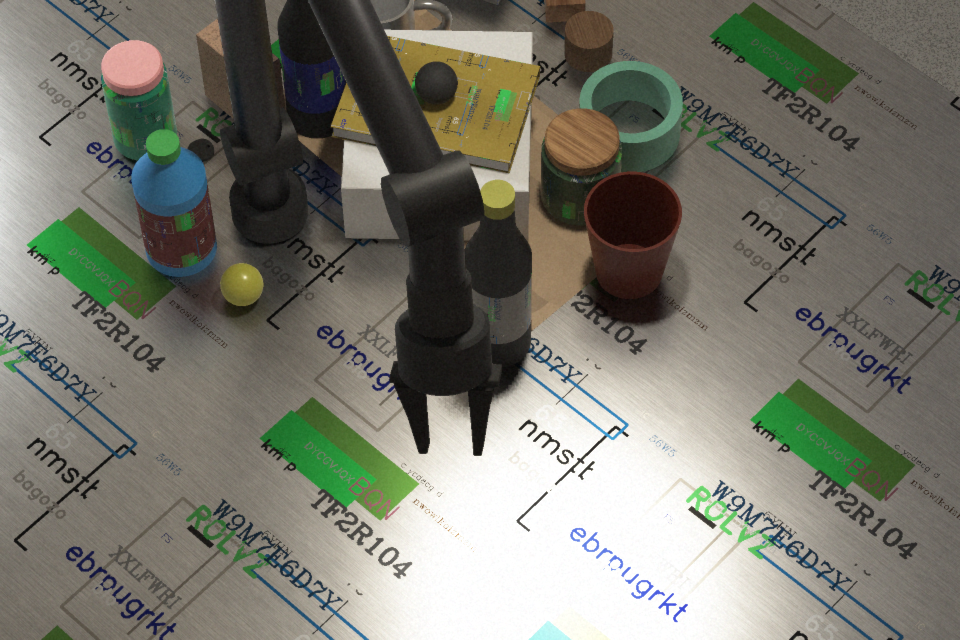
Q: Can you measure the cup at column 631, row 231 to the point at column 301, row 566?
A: roughly 45 centimeters
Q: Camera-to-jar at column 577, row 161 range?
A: Its depth is about 250 centimeters.
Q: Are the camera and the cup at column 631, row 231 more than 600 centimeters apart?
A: No
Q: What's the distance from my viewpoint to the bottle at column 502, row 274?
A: That's 237 centimeters.
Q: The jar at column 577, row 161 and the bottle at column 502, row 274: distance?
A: Roughly 18 centimeters in a straight line.
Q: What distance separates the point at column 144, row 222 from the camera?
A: I'd estimate 250 centimeters.
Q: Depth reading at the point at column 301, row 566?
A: About 238 centimeters.
